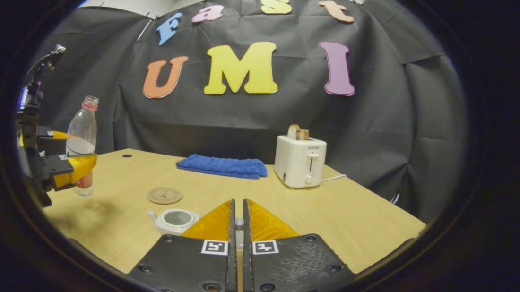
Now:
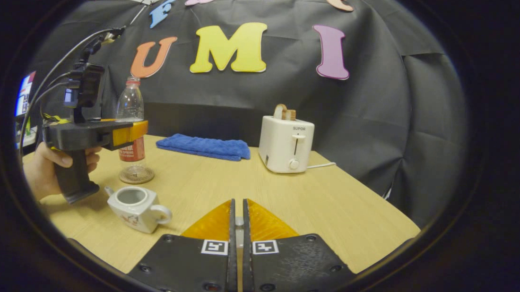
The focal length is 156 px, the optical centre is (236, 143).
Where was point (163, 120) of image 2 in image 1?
[180, 141]
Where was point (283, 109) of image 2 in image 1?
[297, 129]
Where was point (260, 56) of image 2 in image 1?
[272, 77]
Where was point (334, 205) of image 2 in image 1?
[347, 214]
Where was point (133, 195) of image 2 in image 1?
[176, 217]
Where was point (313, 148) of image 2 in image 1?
[325, 163]
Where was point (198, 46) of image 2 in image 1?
[210, 67]
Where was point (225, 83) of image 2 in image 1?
[240, 105]
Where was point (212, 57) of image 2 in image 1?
[225, 79]
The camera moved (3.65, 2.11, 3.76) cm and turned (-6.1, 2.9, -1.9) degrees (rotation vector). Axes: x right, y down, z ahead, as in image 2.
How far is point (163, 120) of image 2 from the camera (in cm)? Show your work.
Same point in image 1: (180, 141)
Lens distortion: too large to triangulate
Estimated depth ≈ 74.5 cm
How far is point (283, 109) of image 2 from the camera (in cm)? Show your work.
Same point in image 1: (297, 129)
Lens distortion: too large to triangulate
Estimated depth ≈ 49.5 cm
